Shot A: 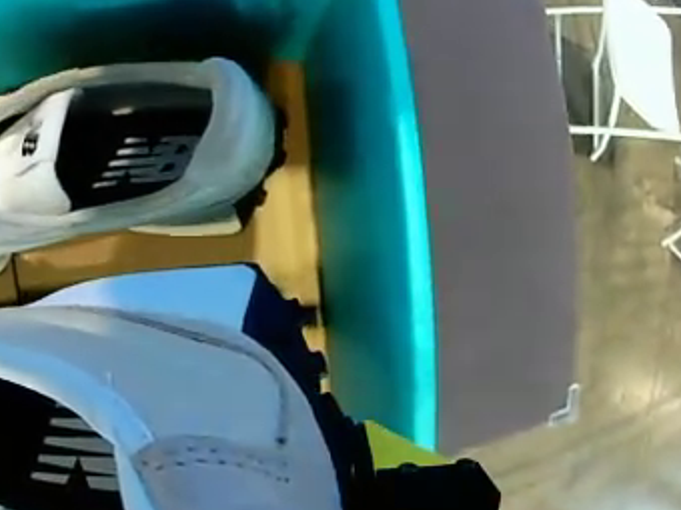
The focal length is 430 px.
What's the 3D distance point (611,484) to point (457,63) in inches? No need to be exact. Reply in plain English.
The segment joining point (611,484) and point (457,63) has a length of 85 in.

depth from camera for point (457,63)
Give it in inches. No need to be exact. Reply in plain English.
Point (457,63) appears at a camera distance of 12 in.

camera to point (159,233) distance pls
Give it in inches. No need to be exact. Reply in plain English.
From where the picture was taken, point (159,233) is about 10 in away.

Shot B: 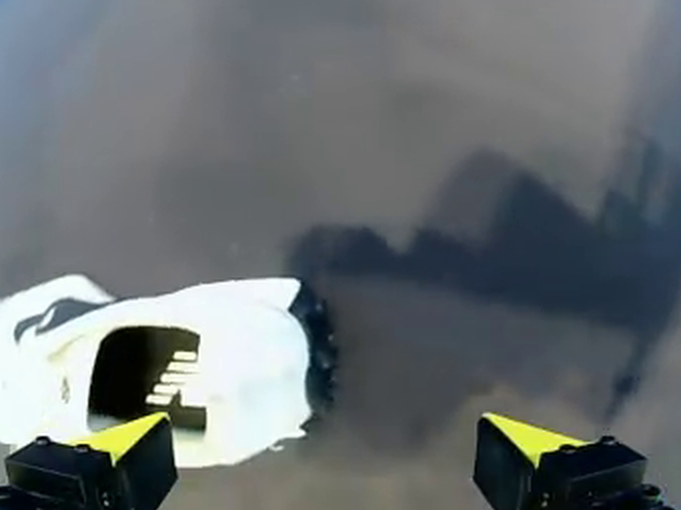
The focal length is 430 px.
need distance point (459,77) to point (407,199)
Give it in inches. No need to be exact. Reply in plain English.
The real-world distance between point (459,77) and point (407,199) is approximately 3 in.

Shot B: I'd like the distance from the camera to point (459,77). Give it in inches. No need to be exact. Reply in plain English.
The distance from the camera to point (459,77) is 10 in.

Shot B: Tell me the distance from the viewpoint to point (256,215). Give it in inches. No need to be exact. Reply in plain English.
Measured from the camera, point (256,215) is 10 in away.

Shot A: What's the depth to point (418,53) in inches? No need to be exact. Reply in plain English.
In camera coordinates, point (418,53) has a depth of 11 in.

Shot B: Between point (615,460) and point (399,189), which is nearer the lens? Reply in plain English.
Of point (399,189) and point (615,460), the lower depth value goes to point (615,460).

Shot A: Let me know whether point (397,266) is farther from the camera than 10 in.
Nope

